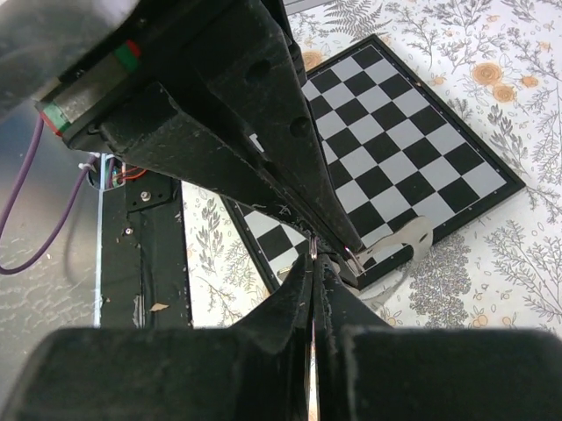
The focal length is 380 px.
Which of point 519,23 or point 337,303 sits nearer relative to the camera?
point 337,303

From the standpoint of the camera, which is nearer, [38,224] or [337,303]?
[337,303]

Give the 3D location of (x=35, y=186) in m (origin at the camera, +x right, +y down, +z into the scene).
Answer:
(-0.388, -0.038, 0.638)

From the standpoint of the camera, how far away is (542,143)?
0.444m

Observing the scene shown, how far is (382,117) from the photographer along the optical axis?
497 millimetres

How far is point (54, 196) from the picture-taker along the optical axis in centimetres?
61.8

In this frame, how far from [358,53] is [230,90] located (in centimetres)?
51.0

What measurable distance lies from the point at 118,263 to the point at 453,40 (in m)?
0.575

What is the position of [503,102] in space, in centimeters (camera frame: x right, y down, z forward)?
(29.7, -14.5, 48.0)

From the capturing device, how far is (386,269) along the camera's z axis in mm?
414

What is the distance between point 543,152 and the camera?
1.439 feet

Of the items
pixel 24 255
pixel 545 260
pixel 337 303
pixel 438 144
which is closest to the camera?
pixel 337 303

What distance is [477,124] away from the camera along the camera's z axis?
1.568 ft

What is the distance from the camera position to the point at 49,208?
0.610 meters

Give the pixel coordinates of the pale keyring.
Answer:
(403, 239)

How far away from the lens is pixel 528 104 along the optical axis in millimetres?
469

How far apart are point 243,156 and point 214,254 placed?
0.390 meters

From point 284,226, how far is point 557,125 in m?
0.367
